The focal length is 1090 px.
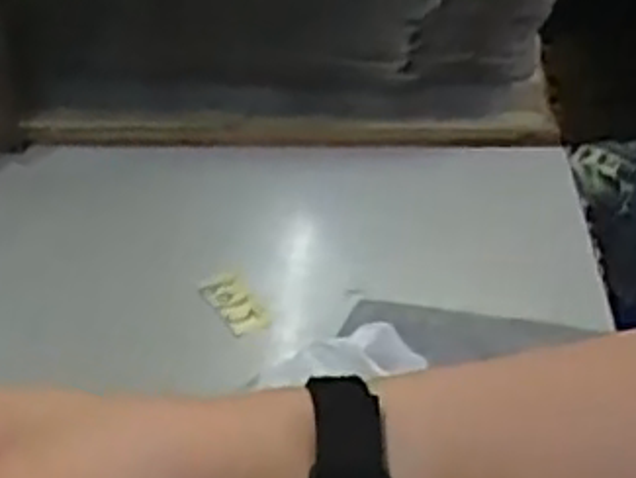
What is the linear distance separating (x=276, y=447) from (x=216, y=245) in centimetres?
41.1

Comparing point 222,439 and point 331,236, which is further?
point 331,236

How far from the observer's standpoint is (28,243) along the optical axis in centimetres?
73.8

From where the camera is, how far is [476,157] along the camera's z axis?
75.9 cm

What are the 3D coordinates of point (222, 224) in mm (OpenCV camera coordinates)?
(-67, -10, 767)

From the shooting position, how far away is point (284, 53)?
840 mm

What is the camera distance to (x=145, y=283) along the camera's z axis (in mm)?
744

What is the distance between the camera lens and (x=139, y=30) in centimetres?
85.4

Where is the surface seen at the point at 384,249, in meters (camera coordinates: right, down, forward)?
(0.046, 0.007, 0.762)

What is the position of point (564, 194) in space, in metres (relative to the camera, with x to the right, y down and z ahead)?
(0.165, -0.030, 0.738)

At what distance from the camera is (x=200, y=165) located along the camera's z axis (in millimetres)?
754

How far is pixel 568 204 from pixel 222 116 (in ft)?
0.903

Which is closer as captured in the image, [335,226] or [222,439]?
[222,439]

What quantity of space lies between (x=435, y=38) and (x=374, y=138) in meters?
0.083

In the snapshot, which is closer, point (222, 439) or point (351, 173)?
point (222, 439)

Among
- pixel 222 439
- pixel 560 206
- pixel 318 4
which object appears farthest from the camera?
pixel 318 4

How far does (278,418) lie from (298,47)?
507mm

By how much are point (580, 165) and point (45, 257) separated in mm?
766

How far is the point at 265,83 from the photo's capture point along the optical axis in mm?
840

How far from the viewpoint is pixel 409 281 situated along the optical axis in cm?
76.1

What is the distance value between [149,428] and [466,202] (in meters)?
0.429

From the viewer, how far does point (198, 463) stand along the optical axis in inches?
14.42

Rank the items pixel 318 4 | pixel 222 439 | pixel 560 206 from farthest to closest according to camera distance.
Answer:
pixel 318 4, pixel 560 206, pixel 222 439
